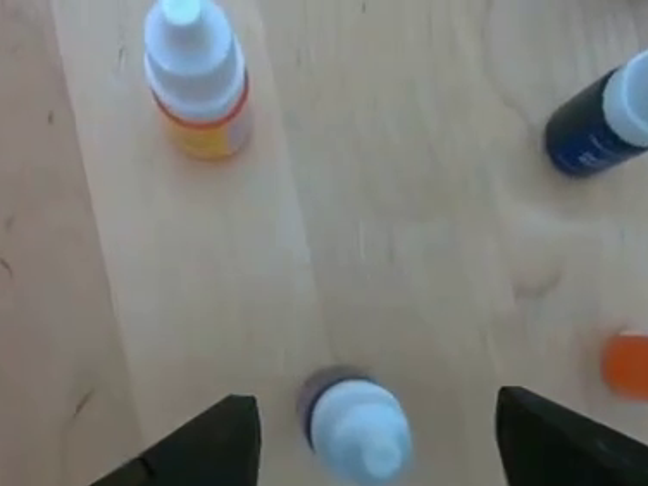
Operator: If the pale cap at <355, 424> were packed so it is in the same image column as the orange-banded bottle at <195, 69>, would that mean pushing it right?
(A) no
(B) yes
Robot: (A) no
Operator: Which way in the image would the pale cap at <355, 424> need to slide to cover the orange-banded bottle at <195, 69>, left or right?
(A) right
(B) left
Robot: (B) left
